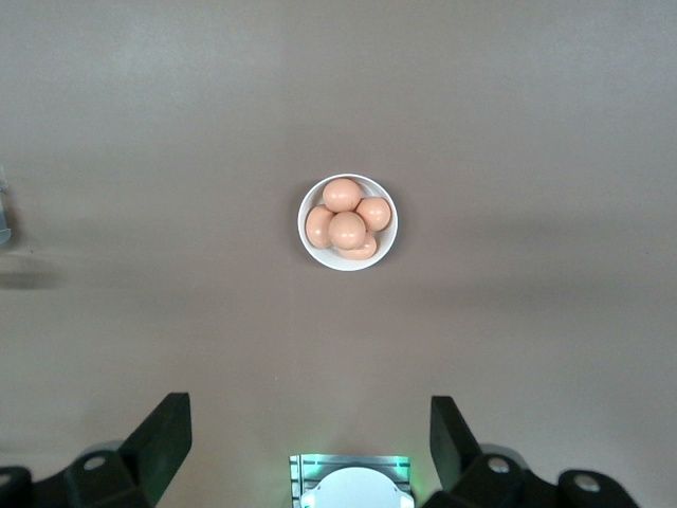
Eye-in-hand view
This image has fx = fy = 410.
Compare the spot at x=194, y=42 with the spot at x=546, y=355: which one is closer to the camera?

the spot at x=194, y=42

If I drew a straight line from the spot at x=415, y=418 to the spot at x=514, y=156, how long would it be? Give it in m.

0.408m

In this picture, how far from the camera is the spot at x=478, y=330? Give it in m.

0.580m

